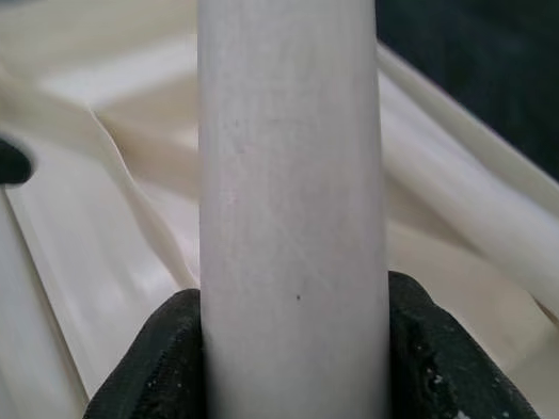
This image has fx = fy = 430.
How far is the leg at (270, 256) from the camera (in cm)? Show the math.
Actual size: about 3.2 cm
Edge pixels: (200, 258), (385, 253)
Apparent size = sqrt((385 - 200)^2 + (258 - 253)^2) = 185 px
Depth = focal length * actual size / apparent size = 430 * 3.2 / 185 = 7.4 cm
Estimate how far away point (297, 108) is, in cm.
7.0
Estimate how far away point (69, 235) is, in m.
0.23
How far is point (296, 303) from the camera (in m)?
0.07
